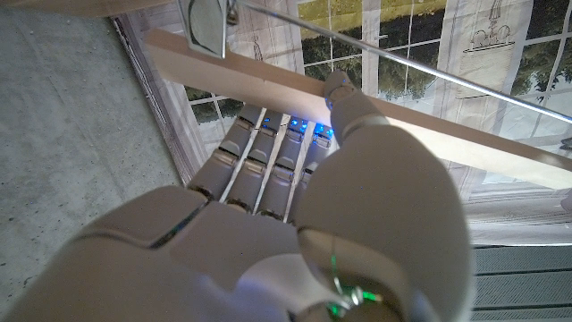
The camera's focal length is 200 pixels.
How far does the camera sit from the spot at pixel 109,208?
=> Depth: 50.9 centimetres.
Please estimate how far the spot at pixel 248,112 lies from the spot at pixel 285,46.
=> 46.5 centimetres
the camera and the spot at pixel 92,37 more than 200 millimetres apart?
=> yep
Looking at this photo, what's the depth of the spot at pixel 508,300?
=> 118.5 centimetres.
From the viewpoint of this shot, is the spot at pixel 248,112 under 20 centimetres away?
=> yep
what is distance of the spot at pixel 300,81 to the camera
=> About 12.6 centimetres.
